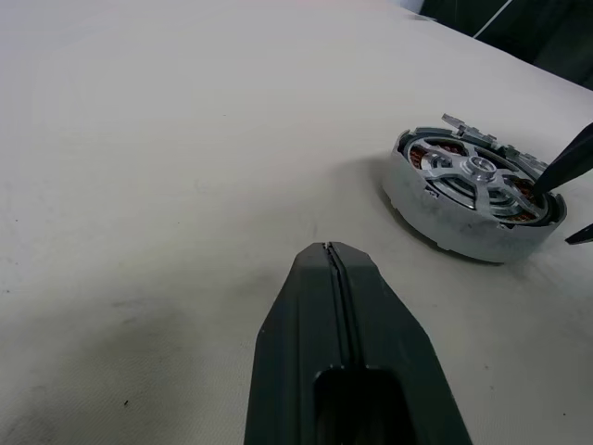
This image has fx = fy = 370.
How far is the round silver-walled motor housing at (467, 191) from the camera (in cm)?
17.8
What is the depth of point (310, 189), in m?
0.190
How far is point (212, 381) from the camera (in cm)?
10.4
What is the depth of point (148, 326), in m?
0.113
